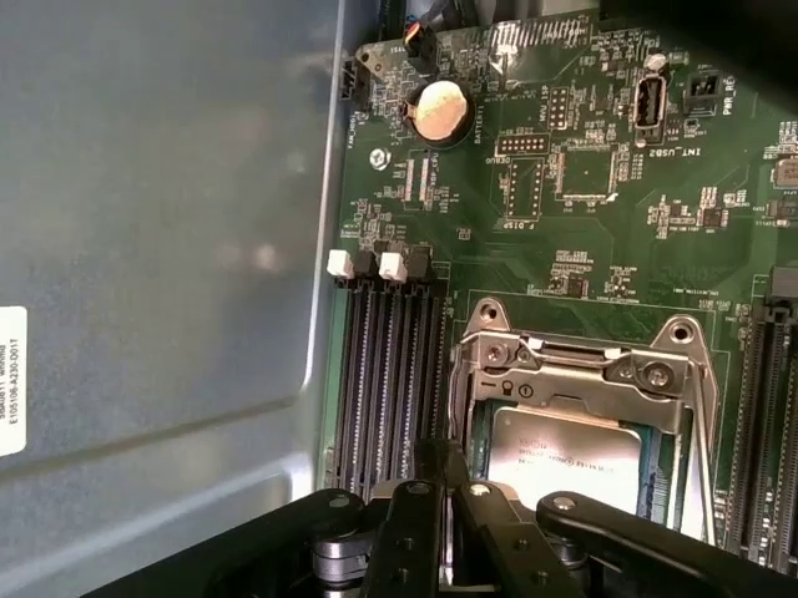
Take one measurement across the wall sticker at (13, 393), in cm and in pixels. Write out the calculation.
Actual span: about 3.0 cm
Edge pixels: (13, 307), (13, 454)
Span in pixels = 454 - 307 = 147 px
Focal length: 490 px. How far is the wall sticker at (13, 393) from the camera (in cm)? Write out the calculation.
Distance = focal length * actual span / span in pixels = 490 * 3.0 / 147 = 10.0 cm
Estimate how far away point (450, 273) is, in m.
0.167
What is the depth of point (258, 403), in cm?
16.2
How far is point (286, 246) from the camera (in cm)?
16.7
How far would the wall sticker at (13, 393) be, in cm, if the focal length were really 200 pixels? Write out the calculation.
Distance = focal length * actual span / span in pixels = 200 * 3.0 / 147 = 4.1 cm
